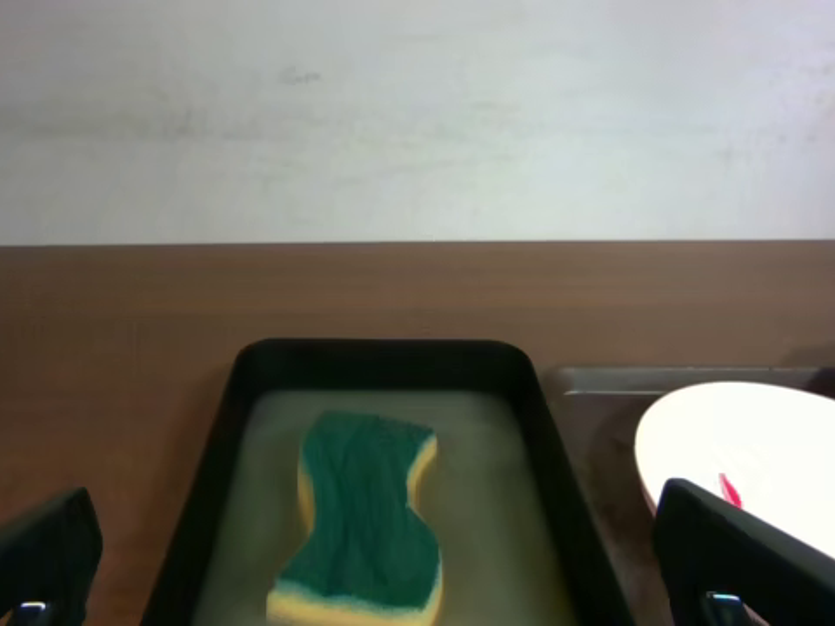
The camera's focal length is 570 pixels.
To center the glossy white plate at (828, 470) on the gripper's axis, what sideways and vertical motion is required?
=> Right 266 mm, down 157 mm.
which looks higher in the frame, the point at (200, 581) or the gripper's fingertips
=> The gripper's fingertips.
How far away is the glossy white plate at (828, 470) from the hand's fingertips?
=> 361 mm.
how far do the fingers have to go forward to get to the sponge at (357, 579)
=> 90 mm.
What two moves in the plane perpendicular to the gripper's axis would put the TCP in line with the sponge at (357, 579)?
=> Left 9 mm, down 129 mm.
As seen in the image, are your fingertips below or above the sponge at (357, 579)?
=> Above.
